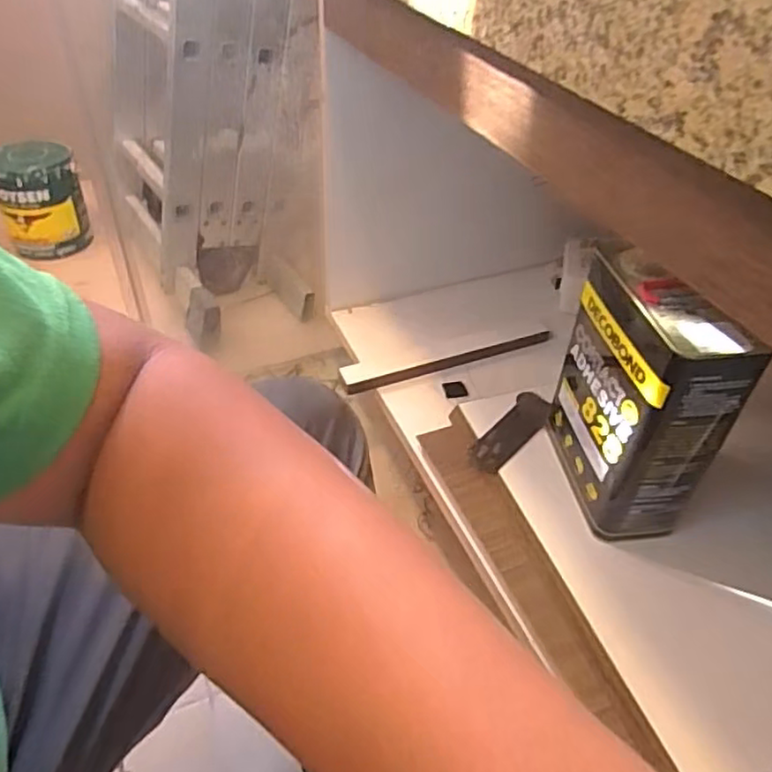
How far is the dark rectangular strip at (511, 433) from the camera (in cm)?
75.7
